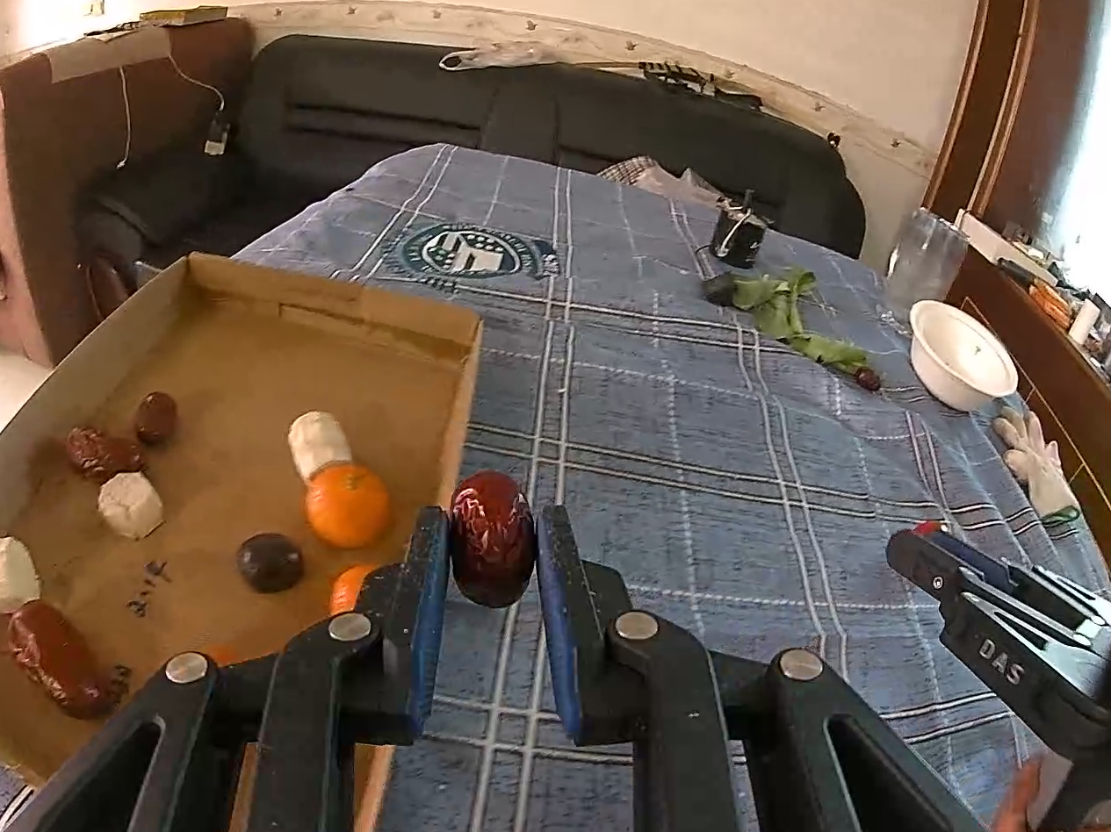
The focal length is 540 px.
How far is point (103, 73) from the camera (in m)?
0.946
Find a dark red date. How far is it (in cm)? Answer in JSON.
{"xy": [490, 538], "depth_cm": 10.8}
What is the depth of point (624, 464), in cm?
29.1
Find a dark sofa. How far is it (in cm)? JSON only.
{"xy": [496, 117], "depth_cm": 127.5}
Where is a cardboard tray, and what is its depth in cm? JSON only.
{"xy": [363, 320], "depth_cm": 32.2}
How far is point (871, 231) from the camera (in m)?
1.342
